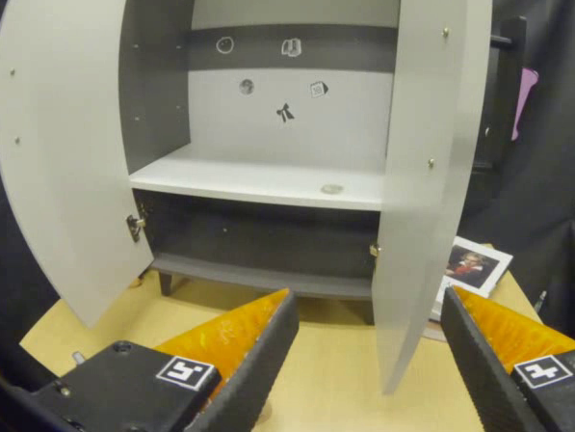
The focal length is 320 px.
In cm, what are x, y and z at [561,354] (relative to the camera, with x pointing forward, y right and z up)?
(5.8, 7.8, -5.5)

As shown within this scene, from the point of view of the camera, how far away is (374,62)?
1.815 ft

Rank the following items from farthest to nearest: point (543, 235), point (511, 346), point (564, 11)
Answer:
1. point (543, 235)
2. point (564, 11)
3. point (511, 346)

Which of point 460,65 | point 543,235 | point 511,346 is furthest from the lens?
point 543,235

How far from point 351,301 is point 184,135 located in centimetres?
59.3

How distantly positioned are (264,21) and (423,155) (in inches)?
22.67

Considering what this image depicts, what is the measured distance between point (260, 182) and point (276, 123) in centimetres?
21.9

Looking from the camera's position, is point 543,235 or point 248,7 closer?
point 248,7

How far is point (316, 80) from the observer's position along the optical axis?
1.989ft

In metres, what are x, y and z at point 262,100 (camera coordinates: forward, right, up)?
(0.661, -0.067, 0.292)

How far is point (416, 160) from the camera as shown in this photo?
0.240 meters

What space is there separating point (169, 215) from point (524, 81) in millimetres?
1102

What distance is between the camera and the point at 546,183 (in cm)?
78.6

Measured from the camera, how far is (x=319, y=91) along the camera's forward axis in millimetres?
618

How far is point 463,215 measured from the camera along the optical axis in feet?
3.075

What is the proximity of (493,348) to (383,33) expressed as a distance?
2.166 feet

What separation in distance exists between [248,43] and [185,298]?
27.25 inches

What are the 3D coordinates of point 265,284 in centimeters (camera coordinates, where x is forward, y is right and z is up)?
(61.6, -5.0, -15.9)

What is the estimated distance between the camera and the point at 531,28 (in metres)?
0.543

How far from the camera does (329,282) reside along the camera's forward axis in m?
0.625

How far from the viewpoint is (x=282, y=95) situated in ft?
2.110

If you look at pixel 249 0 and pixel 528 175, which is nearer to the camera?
pixel 249 0
